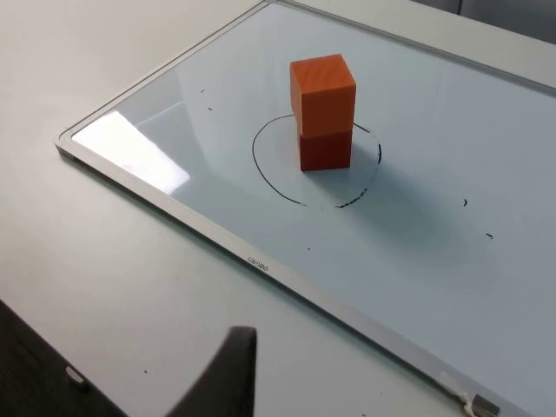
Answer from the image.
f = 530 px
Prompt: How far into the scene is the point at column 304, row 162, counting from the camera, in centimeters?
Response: ~52.0 centimeters

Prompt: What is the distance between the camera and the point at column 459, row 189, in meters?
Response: ~0.507 meters

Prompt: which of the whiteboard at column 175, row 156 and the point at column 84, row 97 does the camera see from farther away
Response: the point at column 84, row 97

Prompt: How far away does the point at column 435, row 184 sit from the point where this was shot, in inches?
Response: ~20.2 inches

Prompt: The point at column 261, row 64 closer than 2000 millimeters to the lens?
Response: yes

